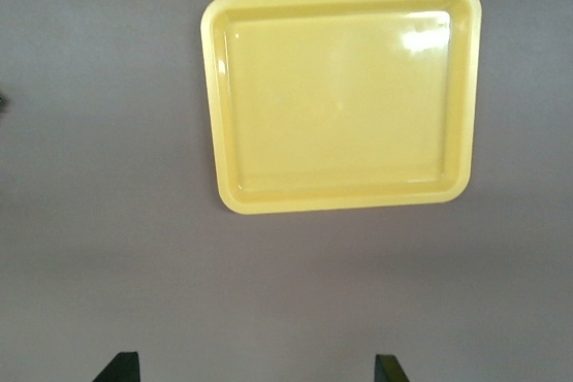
how far the yellow tray seen at (342, 95) from gripper fingers
42.6 cm
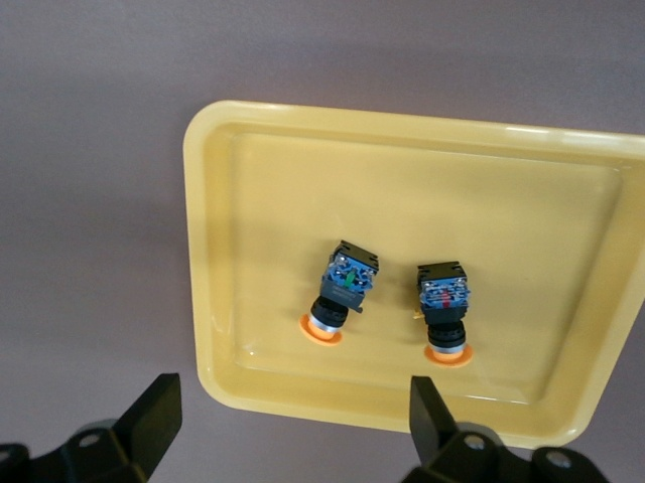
how far the tray seen at (401, 120) from gripper fingers
17.2 cm
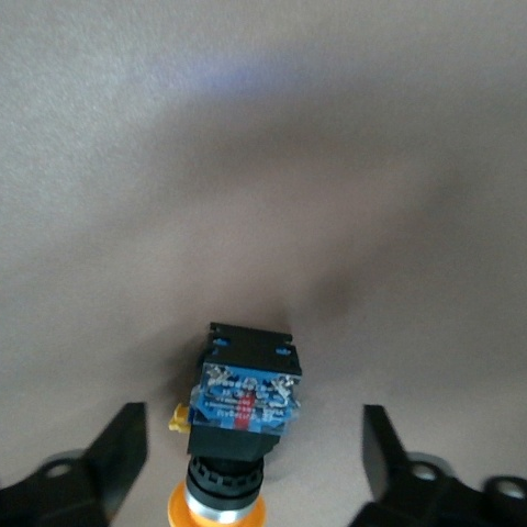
how far the yellow button seen at (244, 423) from gripper fingers
3.0 cm
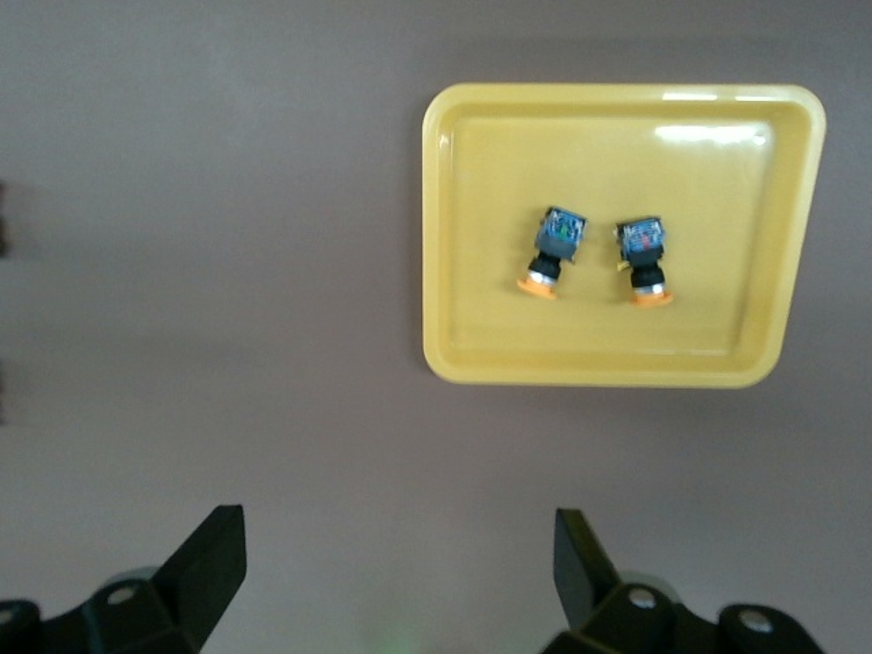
how far the tray seen at (463, 329) from gripper fingers
36.2 cm
